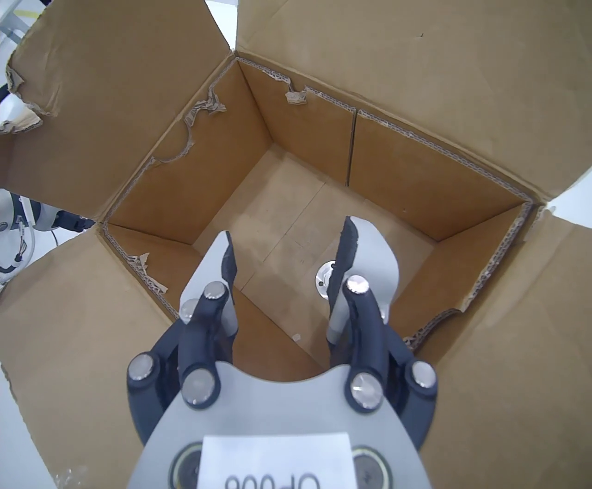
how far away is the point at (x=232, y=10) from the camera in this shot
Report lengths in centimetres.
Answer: ~47.4 cm
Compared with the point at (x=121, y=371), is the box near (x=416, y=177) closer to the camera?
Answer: nope
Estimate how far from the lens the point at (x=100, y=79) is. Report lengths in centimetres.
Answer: ~16.3 cm
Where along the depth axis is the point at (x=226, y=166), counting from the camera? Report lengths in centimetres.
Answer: ~31.6 cm
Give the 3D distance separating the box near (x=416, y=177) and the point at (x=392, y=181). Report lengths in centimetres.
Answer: ~3.5 cm
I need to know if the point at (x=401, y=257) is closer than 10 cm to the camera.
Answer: nope
